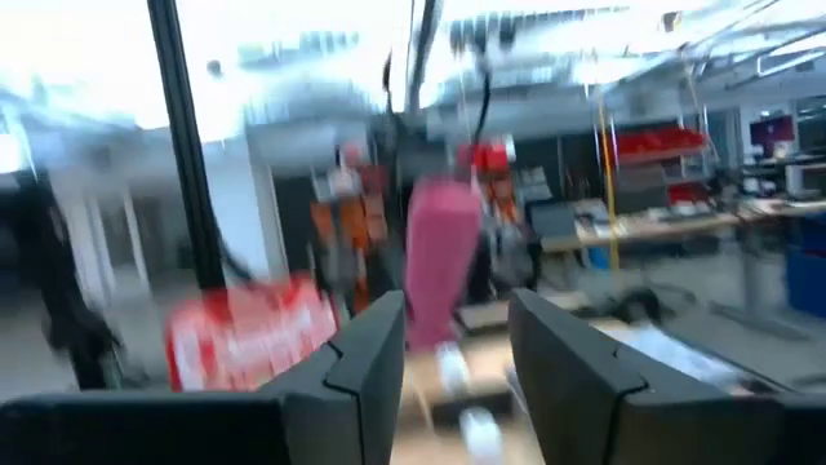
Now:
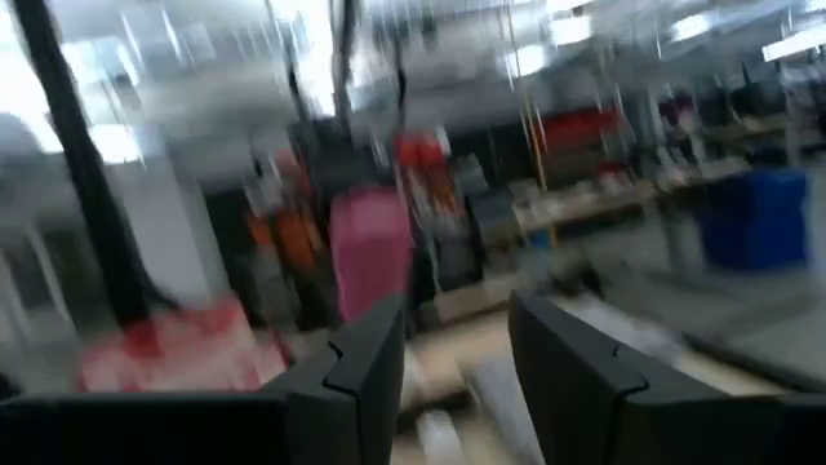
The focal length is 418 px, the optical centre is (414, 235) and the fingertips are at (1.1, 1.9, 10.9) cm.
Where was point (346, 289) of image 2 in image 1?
[411, 276]
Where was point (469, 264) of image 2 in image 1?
[525, 273]
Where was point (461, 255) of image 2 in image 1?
[517, 262]
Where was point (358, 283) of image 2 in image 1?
[422, 271]
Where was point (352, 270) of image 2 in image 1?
[423, 258]
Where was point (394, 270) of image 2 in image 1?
[459, 264]
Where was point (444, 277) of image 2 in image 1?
[499, 282]
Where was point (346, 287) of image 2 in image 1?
[411, 273]
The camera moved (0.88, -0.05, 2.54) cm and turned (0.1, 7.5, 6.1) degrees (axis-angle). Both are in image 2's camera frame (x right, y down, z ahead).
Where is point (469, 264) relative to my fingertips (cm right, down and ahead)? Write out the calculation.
In image 1: (525, 273)
Lens distortion: small
Without the rotation = (525, 273) rotated by (-0.1, -7.5, -6.1) degrees = (472, 264)
Shift in x = 472 - 469 = 3 px, too small to triangulate
Estimated depth ≈ 31.8 cm
Right of the camera = (x - centre x) × depth / focal length = (469 - 414) × 31.8 / 418 = 4.2 cm
Down from the camera = (y - centre y) × depth / focal length = (264 - 235) × 31.8 / 418 = 2.2 cm
Offset = (right, down, depth) - fingertips = (4.2, 2.2, 31.8) - (1.1, 1.9, 10.9) = (3.1, 0.3, 20.9) cm
Between the fingers? no
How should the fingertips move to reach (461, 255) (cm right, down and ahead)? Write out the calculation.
In image 1: (517, 262)
Lens distortion: small
Without the rotation = (517, 262) rotated by (-0.1, -7.5, -6.1) degrees = (463, 254)
Shift in x = 463 - 461 = 2 px, too small to triangulate
Estimated depth ≈ 31.3 cm
Right of the camera = (x - centre x) × depth / focal length = (461 - 414) × 31.3 / 418 = 3.5 cm
Down from the camera = (y - centre y) × depth / focal length = (255 - 235) × 31.3 / 418 = 1.5 cm
Offset = (right, down, depth) - fingertips = (3.5, 1.5, 31.3) - (1.1, 1.9, 10.9) = (2.4, -0.4, 20.4) cm
Between the fingers? no
